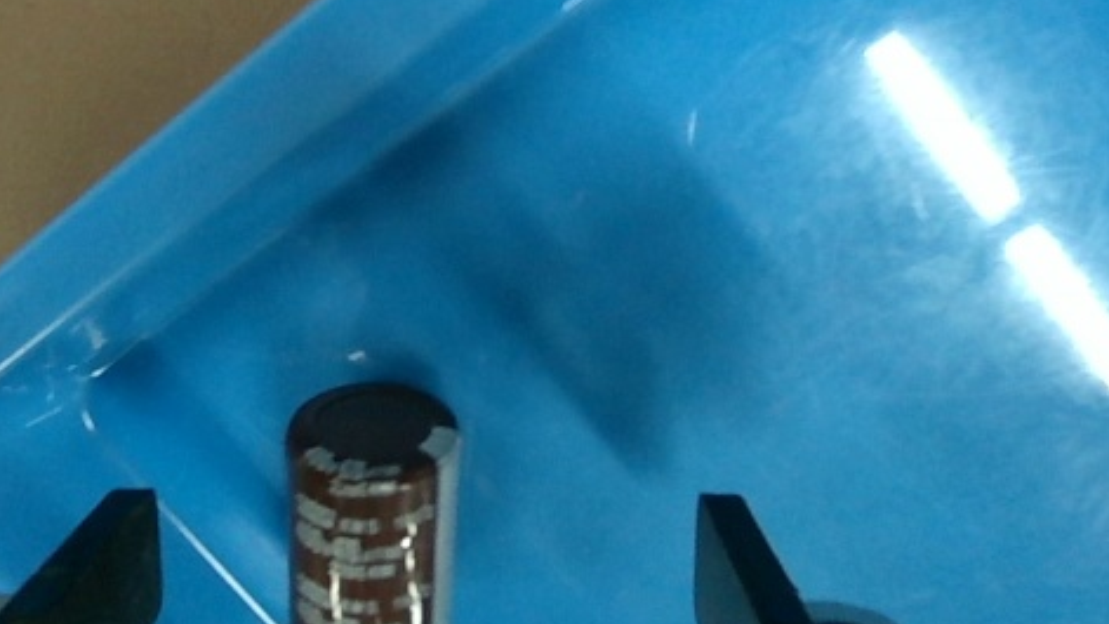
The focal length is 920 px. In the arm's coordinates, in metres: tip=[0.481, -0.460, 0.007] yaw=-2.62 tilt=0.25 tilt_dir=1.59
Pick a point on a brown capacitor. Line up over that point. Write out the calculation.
Brown capacitor: pixel (368, 535)
Where the gripper would land: (428, 543)
Error right in the image ~ -0.006 m
Error up in the image ~ 0.013 m
Image right, in the arm's axes = (cos(yaw), sin(yaw)) = (cos(-2.62), sin(-2.62)) = (-0.867, -0.498)
Image up, in the arm's axes = (-sin(yaw), cos(yaw)) = (0.498, -0.867)
Move = error right * image right + error up * image up = -0.006 * (-0.867, -0.498) + 0.013 * (0.498, -0.867) = (0.012, -0.008) m
New position = tip + move = (0.481, -0.460) + (0.012, -0.008) = (0.493, -0.468) m
Length of the move = sqrt(0.012**2 + (-0.008)**2) = 0.014 m
Lined up to begin with (within 0.02 m)? 0.014 < 0.02, so yes
